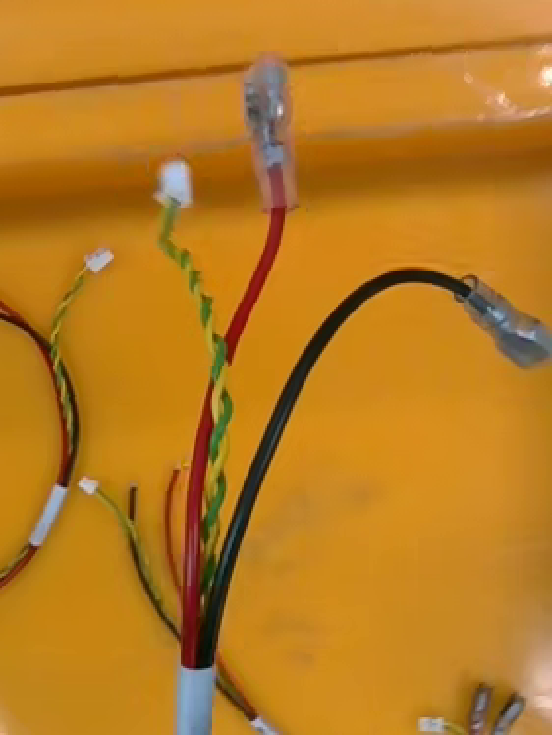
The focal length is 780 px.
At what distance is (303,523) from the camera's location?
26.8 centimetres

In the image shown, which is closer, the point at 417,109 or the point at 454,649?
the point at 417,109

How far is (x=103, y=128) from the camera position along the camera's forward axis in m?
0.18

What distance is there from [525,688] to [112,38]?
0.846 feet

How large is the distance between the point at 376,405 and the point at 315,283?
0.05 m

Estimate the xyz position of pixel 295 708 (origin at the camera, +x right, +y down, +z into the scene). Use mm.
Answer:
(7, 125, 281)

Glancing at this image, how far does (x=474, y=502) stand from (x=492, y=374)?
4.5 centimetres

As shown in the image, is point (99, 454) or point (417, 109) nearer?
point (417, 109)

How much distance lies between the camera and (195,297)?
244 mm

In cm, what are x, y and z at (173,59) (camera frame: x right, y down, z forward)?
(-2.3, -6.9, 17.6)

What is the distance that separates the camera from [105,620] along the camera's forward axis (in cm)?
26.7

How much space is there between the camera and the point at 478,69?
0.18 meters

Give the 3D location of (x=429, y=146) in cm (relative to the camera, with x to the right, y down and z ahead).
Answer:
(4.7, -6.8, 24.8)

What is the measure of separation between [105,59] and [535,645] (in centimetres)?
24.3

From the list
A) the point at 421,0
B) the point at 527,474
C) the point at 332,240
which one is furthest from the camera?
the point at 527,474

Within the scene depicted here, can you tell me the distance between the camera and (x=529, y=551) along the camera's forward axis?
27.9 cm

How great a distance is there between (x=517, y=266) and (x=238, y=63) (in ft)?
0.41

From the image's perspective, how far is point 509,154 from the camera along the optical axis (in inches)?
9.94

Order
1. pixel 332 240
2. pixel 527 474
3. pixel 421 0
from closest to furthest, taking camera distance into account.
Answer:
pixel 421 0 < pixel 332 240 < pixel 527 474

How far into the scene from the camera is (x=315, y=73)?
0.18 meters

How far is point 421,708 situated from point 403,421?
110 millimetres

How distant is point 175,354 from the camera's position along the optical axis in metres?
0.25
